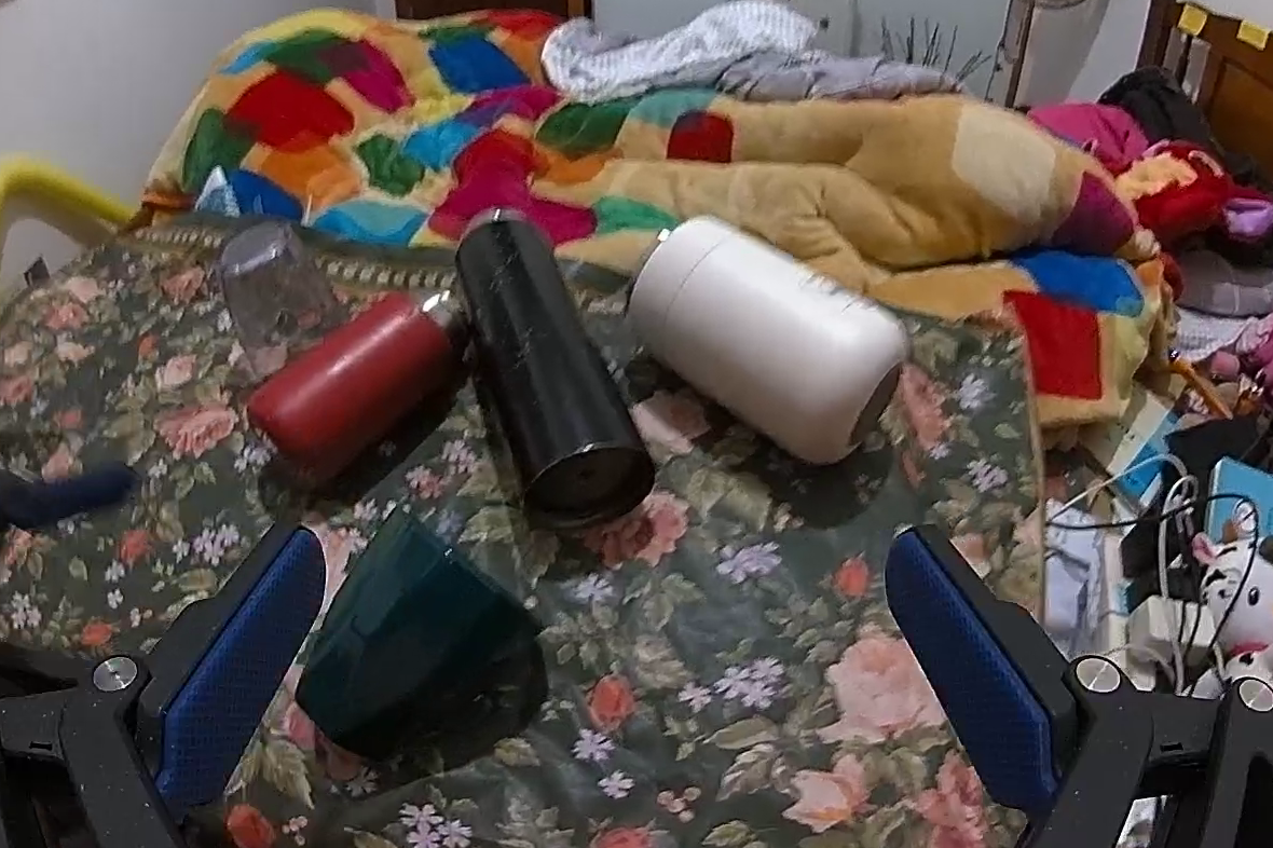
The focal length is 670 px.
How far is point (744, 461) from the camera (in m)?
0.332
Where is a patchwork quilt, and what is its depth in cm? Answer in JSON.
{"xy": [353, 126], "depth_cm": 78.4}
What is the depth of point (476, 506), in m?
0.313
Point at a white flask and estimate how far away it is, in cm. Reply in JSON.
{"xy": [772, 340], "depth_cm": 29.8}
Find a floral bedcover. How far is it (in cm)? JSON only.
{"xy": [737, 793], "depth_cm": 20.8}
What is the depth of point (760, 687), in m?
0.244
